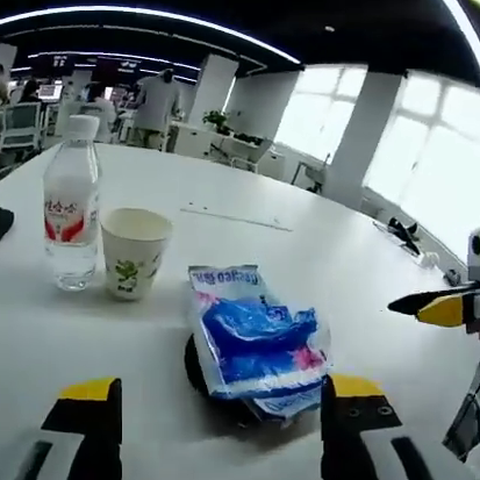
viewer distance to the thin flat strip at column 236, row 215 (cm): 55.2
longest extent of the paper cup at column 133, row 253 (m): 0.097
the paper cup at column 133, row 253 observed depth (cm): 21.3
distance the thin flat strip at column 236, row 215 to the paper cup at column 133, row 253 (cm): 37.5
